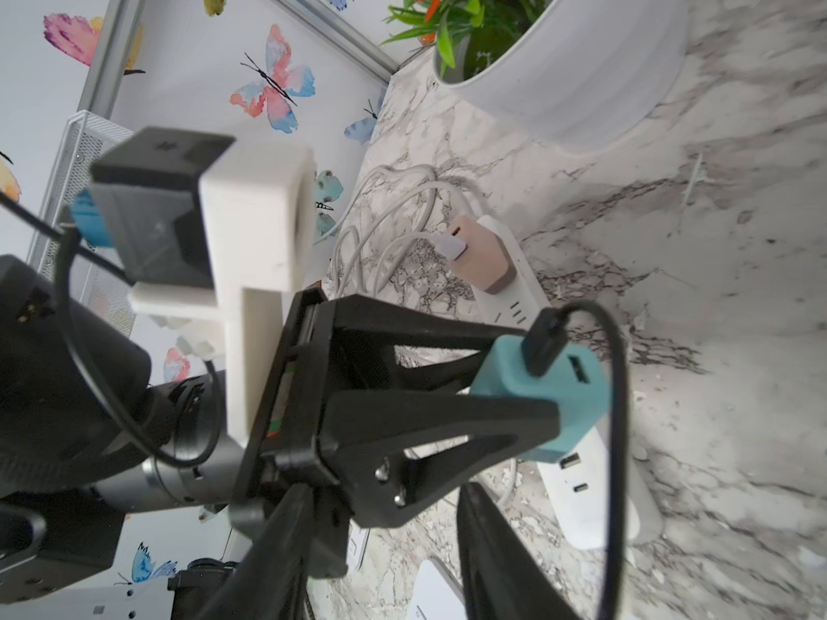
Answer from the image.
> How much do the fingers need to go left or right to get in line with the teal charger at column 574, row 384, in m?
0.063 metres right.
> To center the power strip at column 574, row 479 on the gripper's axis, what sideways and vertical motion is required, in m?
0.105 metres right, then 0.071 metres down.
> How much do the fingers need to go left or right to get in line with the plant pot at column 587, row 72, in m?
0.113 metres right.
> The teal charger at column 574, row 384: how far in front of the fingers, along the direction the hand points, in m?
0.028 metres.
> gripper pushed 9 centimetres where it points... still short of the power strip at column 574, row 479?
No.
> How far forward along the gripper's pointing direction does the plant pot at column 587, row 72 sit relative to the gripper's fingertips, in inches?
6.3 inches.
